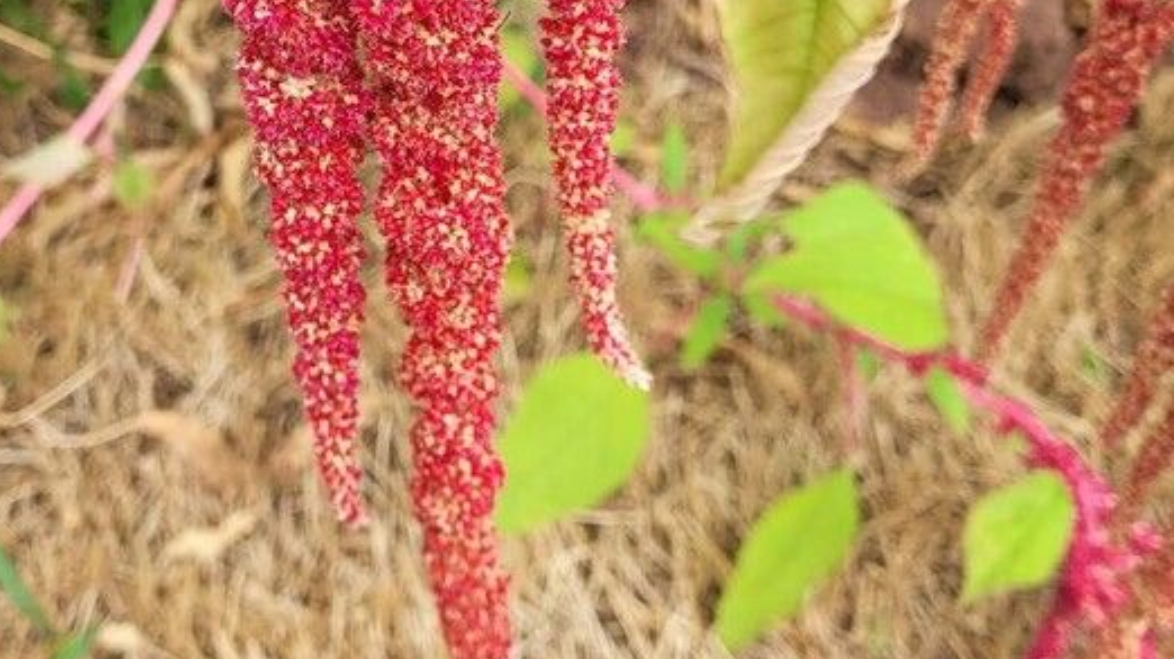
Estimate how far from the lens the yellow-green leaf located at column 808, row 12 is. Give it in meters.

0.651 meters.

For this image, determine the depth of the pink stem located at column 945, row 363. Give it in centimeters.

85.4 centimeters.

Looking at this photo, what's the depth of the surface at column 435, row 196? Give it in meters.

0.571 meters.

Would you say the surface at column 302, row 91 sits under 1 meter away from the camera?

Yes.

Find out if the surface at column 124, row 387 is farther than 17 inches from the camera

Yes.

